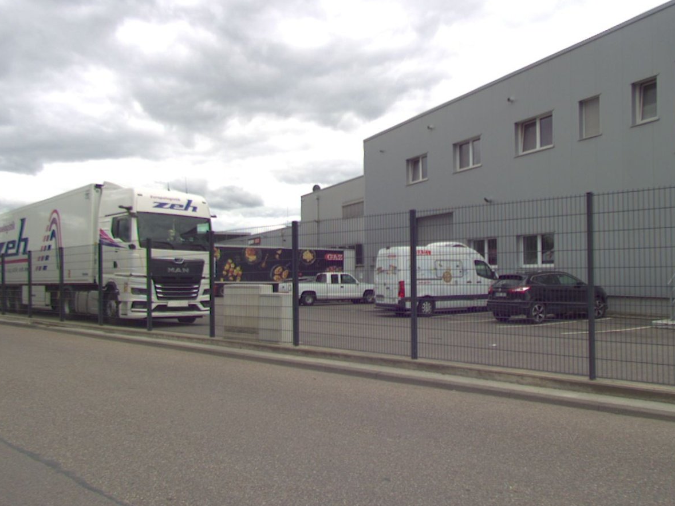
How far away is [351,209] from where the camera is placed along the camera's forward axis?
166 feet

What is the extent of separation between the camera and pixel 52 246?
63.4 ft

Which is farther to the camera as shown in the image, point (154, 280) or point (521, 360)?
point (154, 280)

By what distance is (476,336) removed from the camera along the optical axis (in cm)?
1317

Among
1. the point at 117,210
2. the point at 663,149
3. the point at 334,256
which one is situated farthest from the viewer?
the point at 334,256

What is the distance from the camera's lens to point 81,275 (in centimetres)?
1732

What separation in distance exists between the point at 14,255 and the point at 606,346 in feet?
70.1

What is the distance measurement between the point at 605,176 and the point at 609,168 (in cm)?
29

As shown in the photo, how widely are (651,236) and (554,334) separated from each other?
21.6 ft

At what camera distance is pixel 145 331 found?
15084 millimetres

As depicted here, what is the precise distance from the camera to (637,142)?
18.5 meters

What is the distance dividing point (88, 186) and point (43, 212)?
4324 mm

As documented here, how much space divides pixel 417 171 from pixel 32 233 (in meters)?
18.7

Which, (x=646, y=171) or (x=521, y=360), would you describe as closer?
(x=521, y=360)

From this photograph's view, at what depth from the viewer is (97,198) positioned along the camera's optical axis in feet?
56.2

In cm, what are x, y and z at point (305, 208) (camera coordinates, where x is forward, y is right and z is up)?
(6078, -332, 462)

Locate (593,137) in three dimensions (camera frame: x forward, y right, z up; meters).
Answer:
(20.11, 9.14, 4.00)

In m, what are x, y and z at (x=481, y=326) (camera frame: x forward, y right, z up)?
(17.01, 4.34, -2.15)

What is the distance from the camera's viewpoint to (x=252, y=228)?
10557 millimetres

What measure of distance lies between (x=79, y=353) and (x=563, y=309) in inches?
535

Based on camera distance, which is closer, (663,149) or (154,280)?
(154,280)

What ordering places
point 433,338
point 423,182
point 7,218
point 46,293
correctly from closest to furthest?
point 433,338 → point 46,293 → point 7,218 → point 423,182

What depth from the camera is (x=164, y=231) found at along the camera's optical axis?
17.6 metres
